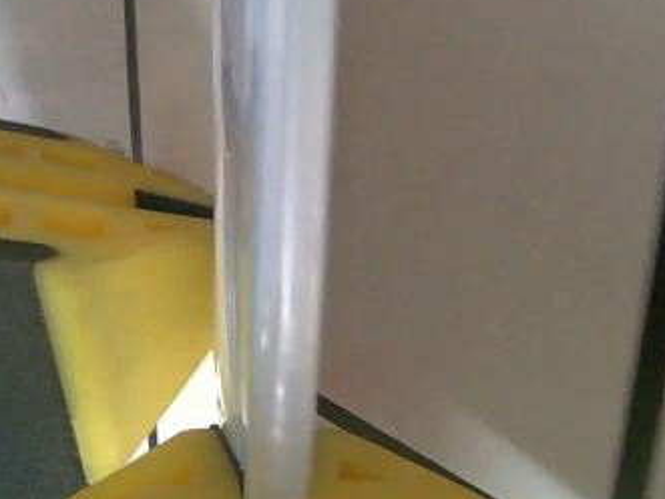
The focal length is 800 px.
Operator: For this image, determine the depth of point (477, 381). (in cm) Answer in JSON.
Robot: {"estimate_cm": 10.6}
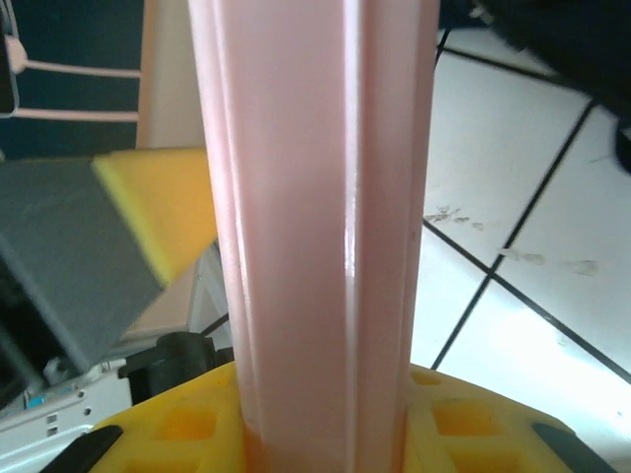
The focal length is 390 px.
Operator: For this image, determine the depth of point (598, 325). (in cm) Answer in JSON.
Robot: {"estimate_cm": 17.5}
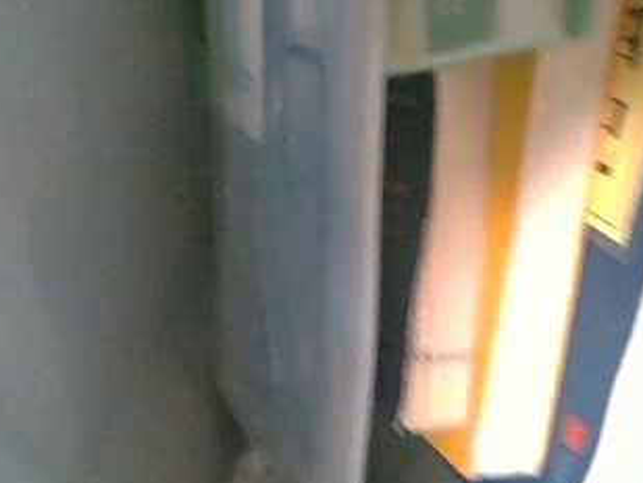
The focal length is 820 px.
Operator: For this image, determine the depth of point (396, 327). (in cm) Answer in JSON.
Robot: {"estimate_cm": 15.7}
